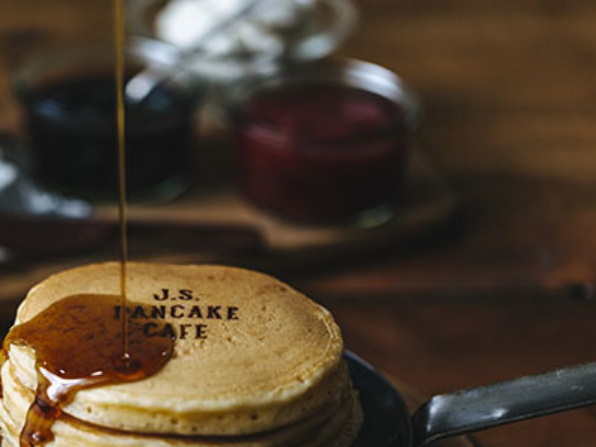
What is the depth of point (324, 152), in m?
1.064
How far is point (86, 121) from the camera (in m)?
1.081
